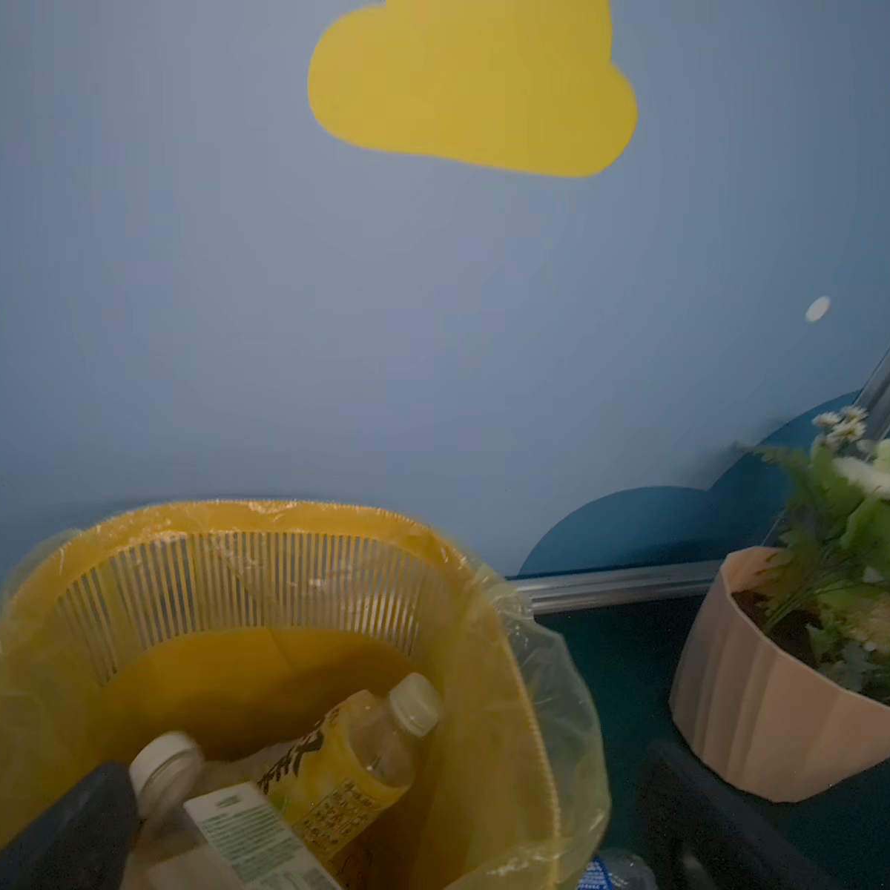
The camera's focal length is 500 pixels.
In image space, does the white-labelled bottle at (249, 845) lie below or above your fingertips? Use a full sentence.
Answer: The white-labelled bottle at (249, 845) appears below the fingertips in the 2D image.
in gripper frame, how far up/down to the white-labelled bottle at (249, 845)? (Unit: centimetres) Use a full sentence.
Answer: The gripper's vertical error to the white-labelled bottle at (249, 845), expressed in its own frame, is 15.6 cm down.
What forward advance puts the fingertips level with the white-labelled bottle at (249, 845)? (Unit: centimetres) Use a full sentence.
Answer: Along the tool axis, the white-labelled bottle at (249, 845) sits beyond the tool tip by 8.0 cm.
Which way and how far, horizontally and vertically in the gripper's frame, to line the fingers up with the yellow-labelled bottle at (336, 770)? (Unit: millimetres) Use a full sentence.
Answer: To center the yellow-labelled bottle at (336, 770) on the tool axis, the gripper moves 20 mm to the left and 175 mm down.
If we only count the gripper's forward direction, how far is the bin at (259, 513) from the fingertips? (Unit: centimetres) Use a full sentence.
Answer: Projected onto the approach axis, the distance from the fingertips to the bin at (259, 513) comes to 20.1 cm.
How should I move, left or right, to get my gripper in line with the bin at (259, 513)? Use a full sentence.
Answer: With respect to the fingers, the bin at (259, 513) is located on the left.
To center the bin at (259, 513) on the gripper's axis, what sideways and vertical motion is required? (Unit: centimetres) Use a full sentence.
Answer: Aligning the claw with the bin at (259, 513) in the tool frame takes 6.6 cm to the left and 5.8 cm down.
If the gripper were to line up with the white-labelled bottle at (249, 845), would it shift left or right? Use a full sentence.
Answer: To reach the white-labelled bottle at (249, 845), the hand has to go left.
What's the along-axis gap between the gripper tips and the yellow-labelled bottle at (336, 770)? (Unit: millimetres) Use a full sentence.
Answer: The fingertips would come level with the yellow-labelled bottle at (336, 770) after a forward move of 129 mm.
